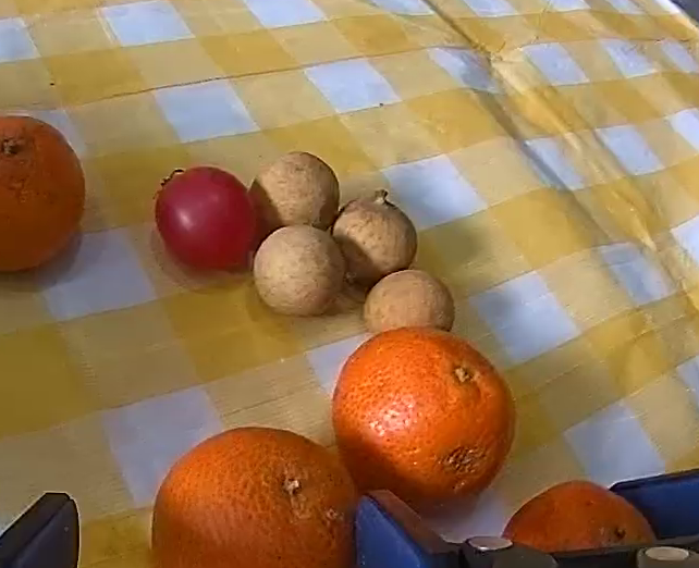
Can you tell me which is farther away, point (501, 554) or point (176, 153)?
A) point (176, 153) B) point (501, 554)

A

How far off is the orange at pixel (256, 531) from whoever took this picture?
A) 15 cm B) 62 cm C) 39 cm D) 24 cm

A

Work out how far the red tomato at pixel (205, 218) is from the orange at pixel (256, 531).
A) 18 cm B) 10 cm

B

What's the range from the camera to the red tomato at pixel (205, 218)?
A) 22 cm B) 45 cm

A

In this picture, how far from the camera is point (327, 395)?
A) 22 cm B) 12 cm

A

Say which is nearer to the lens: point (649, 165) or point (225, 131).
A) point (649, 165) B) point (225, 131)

B

